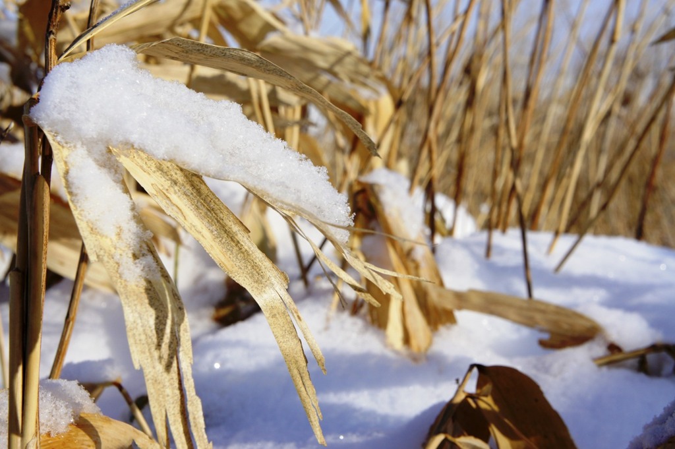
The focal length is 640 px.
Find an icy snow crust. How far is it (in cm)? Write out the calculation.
Location: (171, 134)
Endpoints: (41, 96), (346, 199)
Size in pixels = √((346 - 41)² + (199 - 96)²) = 322 px
Actual size ≈ 13.4 cm
Distance from the camera = focal length · actual size / size in pixels = 640 · 13.4 / 322 = 26.6 cm
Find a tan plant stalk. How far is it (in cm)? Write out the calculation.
Location: (654, 170)
Endpoints: (638, 239), (672, 97)
Size in pixels = √((672 - 638)² + (239 - 97)²) = 146 px
Actual size ≈ 17.6 cm
Distance from the camera = focal length · actual size / size in pixels = 640 · 17.6 / 146 = 77.2 cm
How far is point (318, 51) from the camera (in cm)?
60.3
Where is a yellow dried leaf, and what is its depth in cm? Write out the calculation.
Location: (233, 260)
Endpoints: (134, 148), (324, 442)
Size in pixels = √((324 - 134)² + (442 - 148)²) = 350 px
Actual size ≈ 15.0 cm
Distance from the camera = focal length · actual size / size in pixels = 640 · 15.0 / 350 = 27.4 cm
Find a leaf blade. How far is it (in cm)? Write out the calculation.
Location: (247, 69)
Endpoints: (134, 45), (374, 144)
Size in pixels = √((374 - 134)² + (144 - 45)²) = 260 px
Actual size ≈ 11.5 cm
Distance from the camera = focal length · actual size / size in pixels = 640 · 11.5 / 260 = 28.3 cm
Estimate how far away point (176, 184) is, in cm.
27.5
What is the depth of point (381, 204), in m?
0.55
